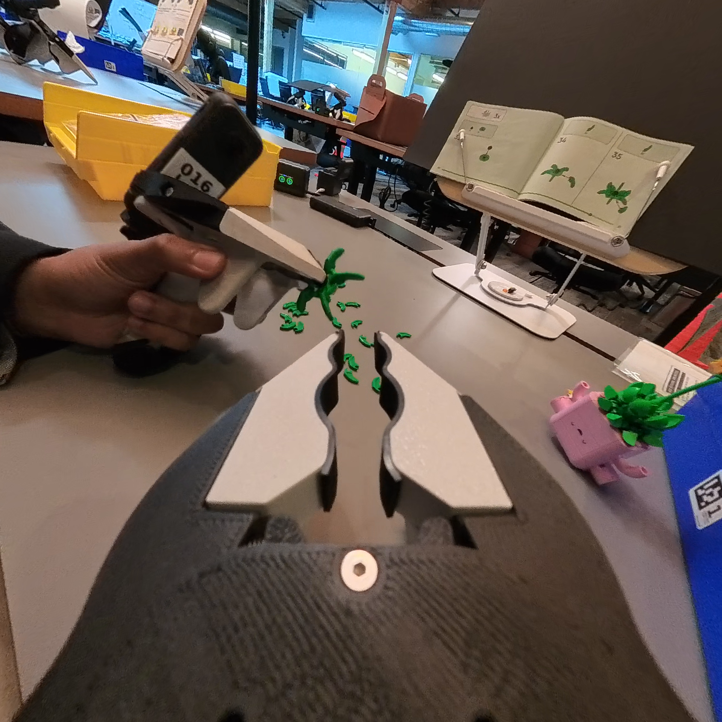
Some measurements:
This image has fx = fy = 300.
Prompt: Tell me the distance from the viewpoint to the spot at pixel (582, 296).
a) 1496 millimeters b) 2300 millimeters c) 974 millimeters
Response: b)

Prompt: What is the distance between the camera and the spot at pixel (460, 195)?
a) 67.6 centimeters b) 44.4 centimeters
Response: b)

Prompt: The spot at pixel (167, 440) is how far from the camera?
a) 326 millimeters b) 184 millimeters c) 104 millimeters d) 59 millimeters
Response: b)

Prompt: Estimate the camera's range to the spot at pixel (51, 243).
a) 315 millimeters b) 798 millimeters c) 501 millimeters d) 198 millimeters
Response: a)

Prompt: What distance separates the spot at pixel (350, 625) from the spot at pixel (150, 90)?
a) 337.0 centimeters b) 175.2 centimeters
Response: b)

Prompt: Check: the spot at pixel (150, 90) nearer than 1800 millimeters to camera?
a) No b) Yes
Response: b)

